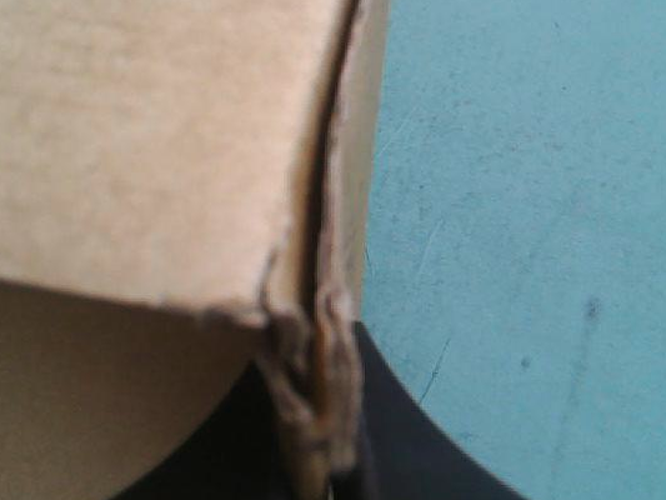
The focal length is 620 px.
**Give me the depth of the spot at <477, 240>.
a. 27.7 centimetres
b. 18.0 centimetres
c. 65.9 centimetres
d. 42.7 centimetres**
a

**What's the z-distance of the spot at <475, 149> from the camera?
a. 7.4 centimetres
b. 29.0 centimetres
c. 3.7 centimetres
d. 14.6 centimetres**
b

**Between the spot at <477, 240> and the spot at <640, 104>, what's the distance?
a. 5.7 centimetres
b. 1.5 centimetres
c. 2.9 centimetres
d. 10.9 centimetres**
d

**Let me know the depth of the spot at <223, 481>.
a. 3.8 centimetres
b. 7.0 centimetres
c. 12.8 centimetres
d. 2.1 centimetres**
b

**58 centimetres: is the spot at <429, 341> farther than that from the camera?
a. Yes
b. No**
b

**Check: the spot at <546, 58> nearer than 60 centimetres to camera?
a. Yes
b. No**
a

